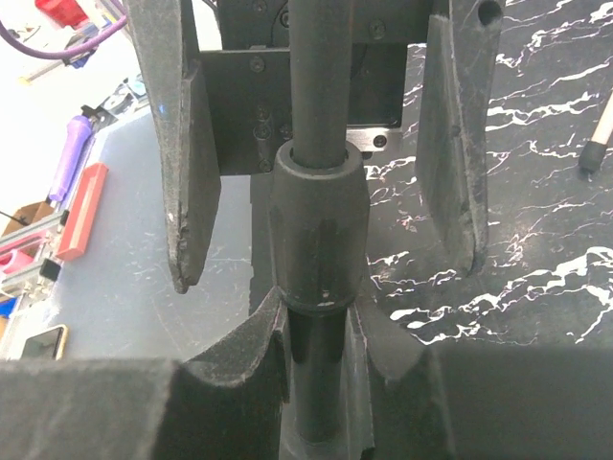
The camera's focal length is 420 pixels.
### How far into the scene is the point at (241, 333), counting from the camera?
I'd estimate 9.3 centimeters.

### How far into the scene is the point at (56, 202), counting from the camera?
I'd estimate 87.3 centimeters.

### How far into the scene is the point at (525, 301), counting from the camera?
I'd estimate 35.3 centimeters.

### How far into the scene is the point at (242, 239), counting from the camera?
I'd estimate 55.6 centimeters.

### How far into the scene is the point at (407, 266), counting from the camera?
I'd estimate 42.4 centimeters.

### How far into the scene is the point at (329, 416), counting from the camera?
I'd estimate 13.6 centimeters.

